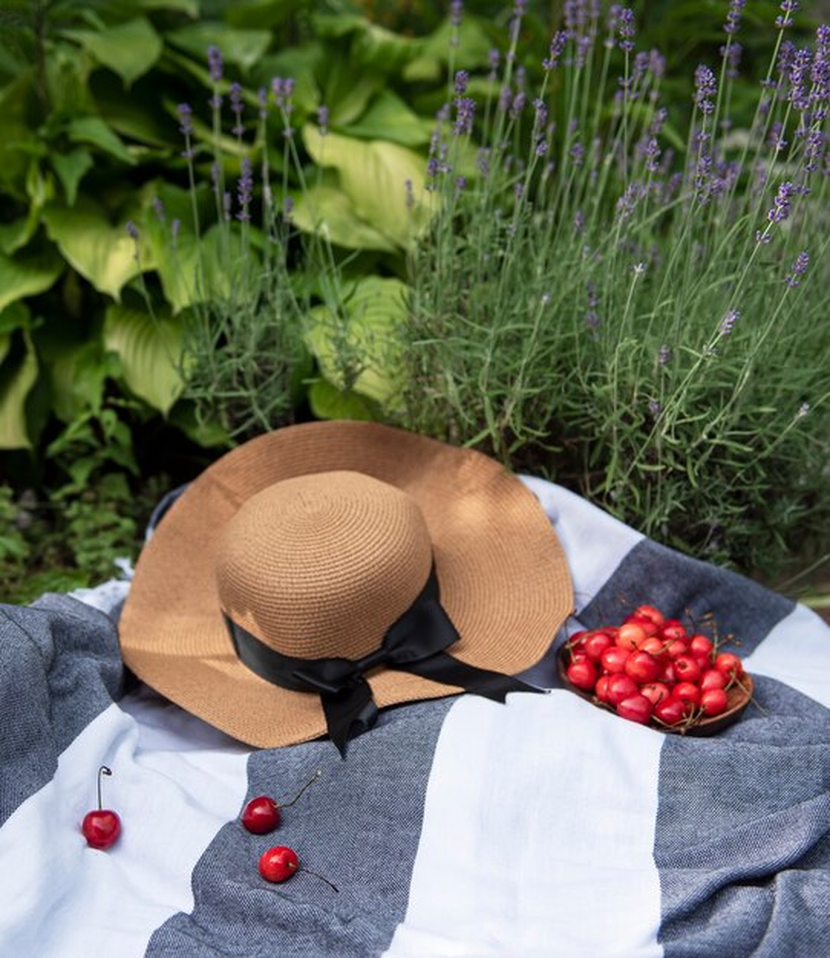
- the straw hat at (343, 582) length estimate (metres): 0.37
- the pile of red cherry at (653, 671) max extent (metres): 0.15
- the cherry with stem on blanket at (268, 810) span (metres): 0.07
- the pile of red cherry at (653, 671) camera distance (metres): 1.30
- est. length of the wooden bowl at (699, 727) (metres): 0.14
